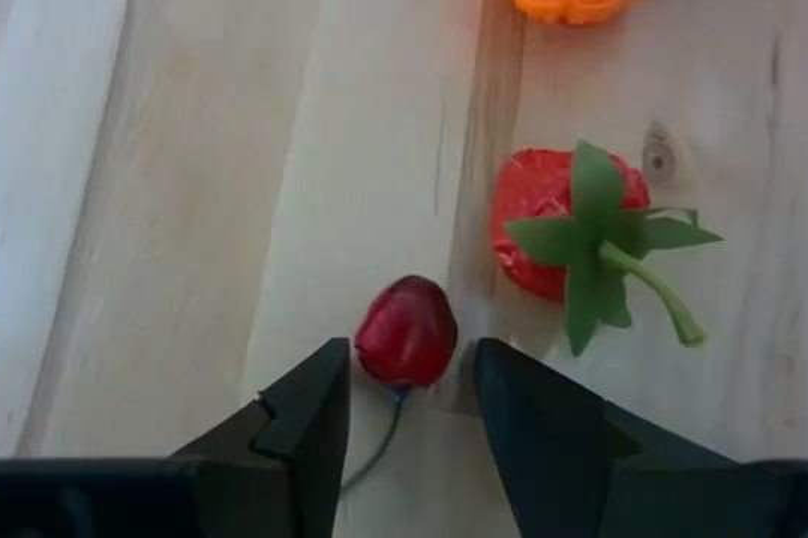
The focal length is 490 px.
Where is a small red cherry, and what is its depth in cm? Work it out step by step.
Pixel: (406, 333)
Edge pixels: (369, 375), (446, 299)
Span in pixels = sqrt((446 - 369)^2 + (375 - 299)^2) = 108 px
Real span: about 2.3 cm
Distance from the camera = focal length * real span / span in pixels = 490 * 2.3 / 108 = 10.4 cm
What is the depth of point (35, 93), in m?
0.132
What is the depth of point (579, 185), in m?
0.085
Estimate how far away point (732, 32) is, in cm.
12.5
